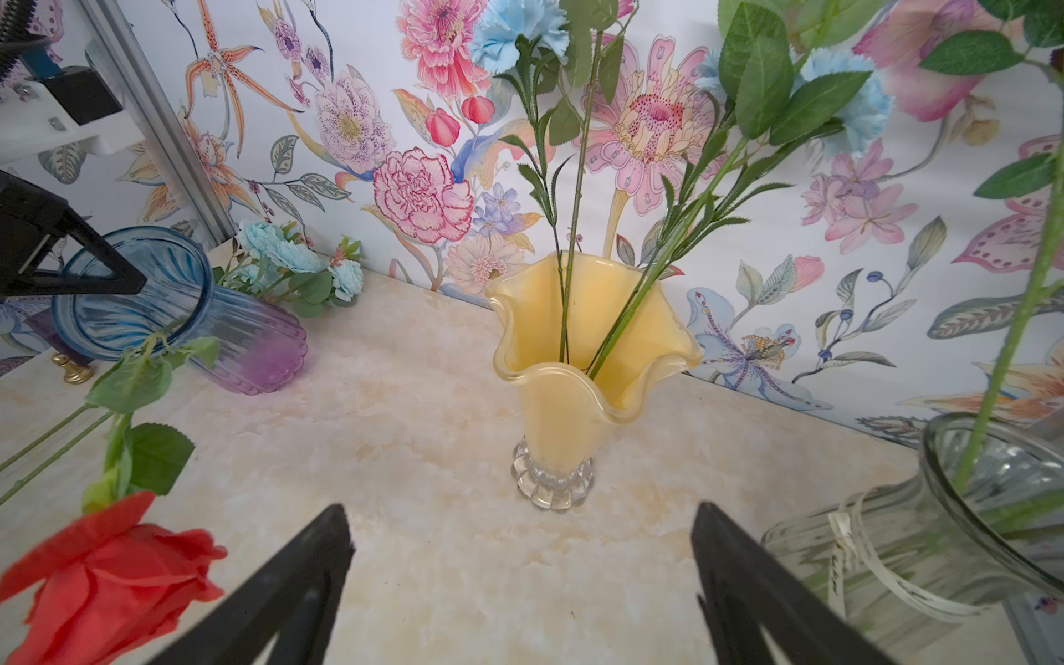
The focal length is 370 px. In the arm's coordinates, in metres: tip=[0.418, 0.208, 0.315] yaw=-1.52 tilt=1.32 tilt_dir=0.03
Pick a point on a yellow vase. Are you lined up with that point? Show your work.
Yellow vase: at (574, 407)
Where the gripper would land if lowered straight down: below the image
Gap right in the image ≈ 0.038 m
Gap up in the image ≈ 0.104 m
Image right, in the arm's axes = (cos(yaw), sin(yaw)) = (cos(-1.52), sin(-1.52)) = (0.051, -0.999)
Image up, in the arm's axes = (-sin(yaw), cos(yaw)) = (0.999, 0.051)
Move = gap right × image right + gap up × image up = 0.038 × (0.051, -0.999) + 0.104 × (0.999, 0.051) = (0.106, -0.033) m
Target = tip + move = (0.418, 0.208) + (0.106, -0.033) = (0.524, 0.175) m
Length of the move = √(0.106² + (-0.033)²) = 0.111 m
Lined up (within 0.02 m)? 0.111 ≥ 0.02, so no
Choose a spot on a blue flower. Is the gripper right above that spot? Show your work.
Blue flower: at (493, 29)
Where the gripper would land if lowered straight down: below the image
Gap right in the image ≈ -0.023 m
Gap up in the image ≈ 0.274 m
Image right, in the arm's axes = (cos(yaw), sin(yaw)) = (cos(-1.52), sin(-1.52)) = (0.051, -0.999)
Image up, in the arm's axes = (-sin(yaw), cos(yaw)) = (0.999, 0.051)
Move = gap right × image right + gap up × image up = -0.023 × (0.051, -0.999) + 0.274 × (0.999, 0.051) = (0.273, 0.037) m
Target = tip + move = (0.418, 0.208) + (0.273, 0.037) = (0.691, 0.245) m
Length of the move = √(0.273² + 0.037²) = 0.275 m
Lined up (within 0.02 m)? 0.275 ≥ 0.02, so no
